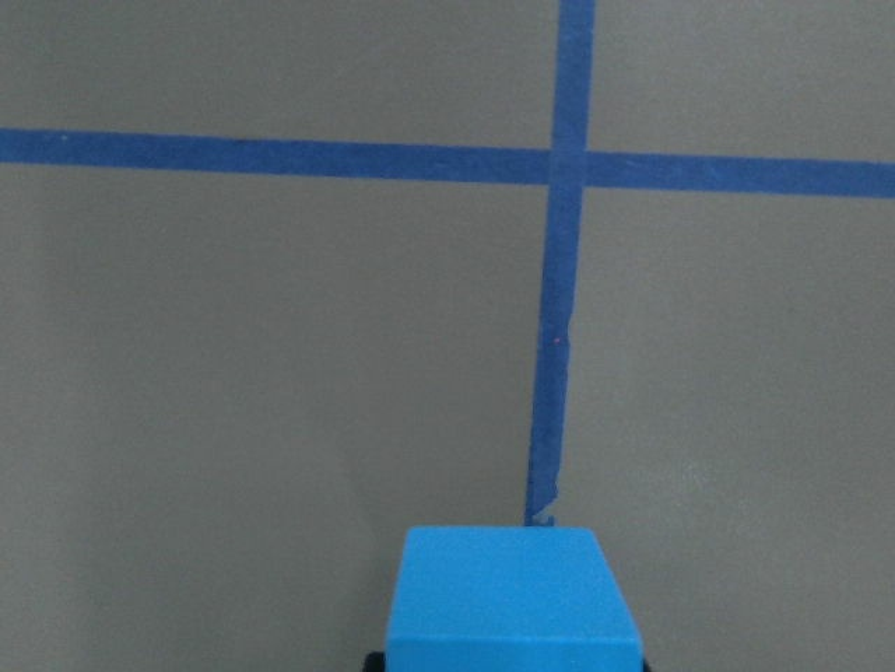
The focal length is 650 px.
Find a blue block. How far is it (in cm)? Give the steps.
Location: (490, 598)
Edges: (393, 599), (623, 599)
Span in pixels = 623 - 393 = 230 px
Real span ≈ 4.7 cm
Depth = focal length * real span / span in pixels = 650 * 4.7 / 230 = 13.3 cm
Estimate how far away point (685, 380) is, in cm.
19.6
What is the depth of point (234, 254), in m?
0.196
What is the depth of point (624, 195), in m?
0.189
